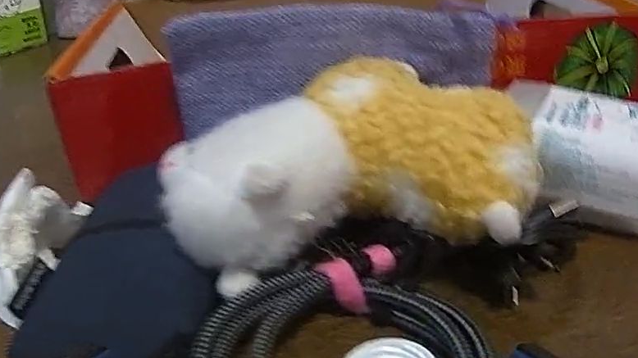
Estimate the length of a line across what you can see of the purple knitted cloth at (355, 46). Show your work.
True size ≈ 14.3 cm
Edges: (174, 79), (494, 22)
Apparent size = √((494 - 174)² + (79 - 22)²) = 325 px
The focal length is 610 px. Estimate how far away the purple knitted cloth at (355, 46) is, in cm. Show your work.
Depth = focal length · true size / apparent size = 610 · 14.3 / 325 = 26.8 cm
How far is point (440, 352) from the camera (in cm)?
19.4
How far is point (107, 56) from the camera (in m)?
0.37
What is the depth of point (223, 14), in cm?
24.9
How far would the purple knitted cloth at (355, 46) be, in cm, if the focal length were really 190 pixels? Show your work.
Depth = focal length · true size / apparent size = 190 · 14.3 / 325 = 8.4 cm
